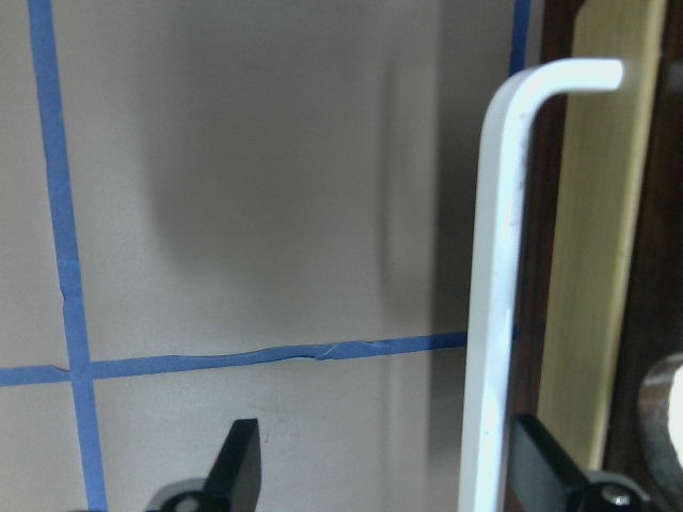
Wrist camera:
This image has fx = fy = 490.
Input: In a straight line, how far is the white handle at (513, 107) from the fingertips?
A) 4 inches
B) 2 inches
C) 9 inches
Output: A) 4 inches
